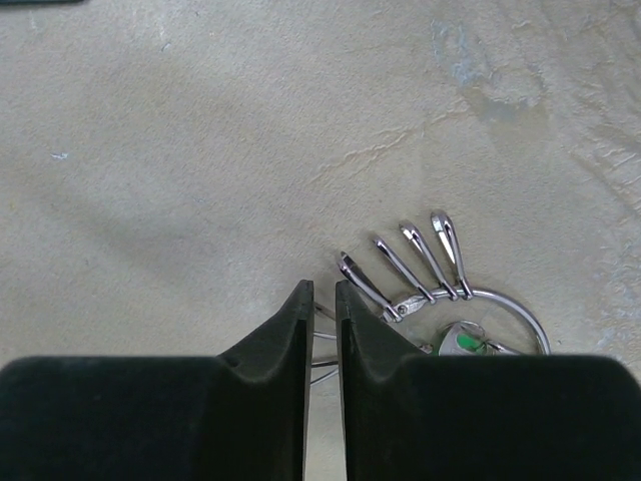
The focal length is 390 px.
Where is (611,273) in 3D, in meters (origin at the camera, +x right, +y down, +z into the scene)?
(0.116, 0.011, 0.158)

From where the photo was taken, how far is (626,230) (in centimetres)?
15.3

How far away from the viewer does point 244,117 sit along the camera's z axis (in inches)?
5.70

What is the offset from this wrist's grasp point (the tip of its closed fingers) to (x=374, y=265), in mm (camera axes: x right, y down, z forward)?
(20, -8, 9)

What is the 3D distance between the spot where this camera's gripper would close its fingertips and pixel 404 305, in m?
0.036

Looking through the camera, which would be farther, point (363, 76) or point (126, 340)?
point (126, 340)

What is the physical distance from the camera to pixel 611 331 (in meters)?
0.165

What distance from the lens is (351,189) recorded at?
0.151 meters

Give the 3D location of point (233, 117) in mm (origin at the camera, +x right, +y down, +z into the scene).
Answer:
(-35, -47, 145)

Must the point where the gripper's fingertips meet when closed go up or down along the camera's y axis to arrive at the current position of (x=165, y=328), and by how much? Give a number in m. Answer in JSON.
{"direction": "down", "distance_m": 0.020}

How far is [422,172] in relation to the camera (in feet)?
0.489

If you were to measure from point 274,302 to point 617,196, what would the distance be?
0.463 feet

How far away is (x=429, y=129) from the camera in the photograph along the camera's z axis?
0.475ft

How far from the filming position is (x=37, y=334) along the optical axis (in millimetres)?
170

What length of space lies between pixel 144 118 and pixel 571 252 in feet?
0.569

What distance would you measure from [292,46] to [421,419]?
0.134 metres

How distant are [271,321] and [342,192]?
6.7 cm

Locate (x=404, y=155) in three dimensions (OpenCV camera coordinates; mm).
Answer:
(29, -34, 148)

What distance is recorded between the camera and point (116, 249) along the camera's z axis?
159 mm

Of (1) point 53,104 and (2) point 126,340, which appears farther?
(2) point 126,340

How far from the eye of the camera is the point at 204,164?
0.150 m

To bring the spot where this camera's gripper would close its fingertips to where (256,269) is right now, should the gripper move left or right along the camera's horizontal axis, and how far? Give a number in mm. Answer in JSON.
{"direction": "left", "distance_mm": 27}

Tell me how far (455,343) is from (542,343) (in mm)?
36

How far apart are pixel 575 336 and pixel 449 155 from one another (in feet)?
0.314
